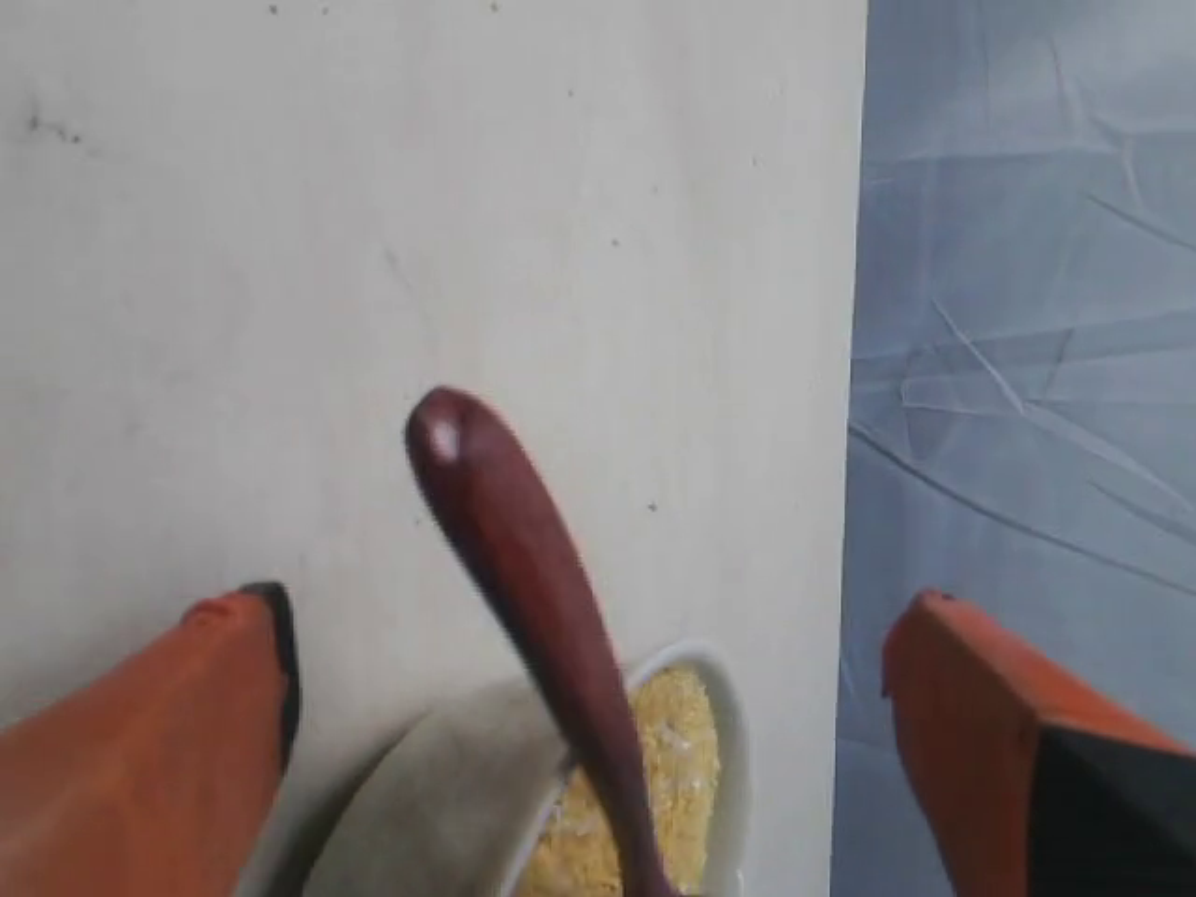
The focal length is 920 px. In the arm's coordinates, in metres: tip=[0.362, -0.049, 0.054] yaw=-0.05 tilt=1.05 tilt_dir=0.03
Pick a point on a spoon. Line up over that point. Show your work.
Spoon: at (488, 496)
Where the gripper would land: (599, 649)
Offset right in the picture ≈ -0.015 m
Offset up in the picture ≈ 0.025 m
Picture right, in the arm's axes = (cos(yaw), sin(yaw)) = (cos(-0.05), sin(-0.05)) = (0.999, -0.050)
Picture up, in the arm's axes = (-sin(yaw), cos(yaw)) = (0.050, 0.999)
Move = offset right × picture right + offset up × picture up = -0.015 × (0.999, -0.050) + 0.025 × (0.050, 0.999) = (-0.014, 0.026) m
New position = tip + move = (0.362, -0.049) + (-0.014, 0.026) = (0.348, -0.023) m
Distance to move = √((-0.014)² + 0.026²) = 0.030 m
Lined up before the move (within 0.02 m)? 0.030 ≥ 0.02, so no
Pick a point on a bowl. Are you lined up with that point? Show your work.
Bowl: at (445, 821)
Where the gripper would land: (599, 649)
Offset right in the picture ≈ -0.005 m
Offset up in the picture ≈ -0.032 m
Picture right, in the arm's axes = (cos(yaw), sin(yaw)) = (cos(-0.05), sin(-0.05)) = (0.999, -0.050)
Picture up, in the arm's axes = (-sin(yaw), cos(yaw)) = (0.050, 0.999)
Move = offset right × picture right + offset up × picture up = -0.005 × (0.999, -0.050) + (-0.032) × (0.050, 0.999) = (-0.007, -0.032) m
New position = tip + move = (0.362, -0.049) + (-0.007, -0.032) = (0.355, -0.081) m
Distance to move = √((-0.007)² + (-0.032)²) = 0.033 m
Lined up (within 0.02 m)? 0.033 ≥ 0.02, so no
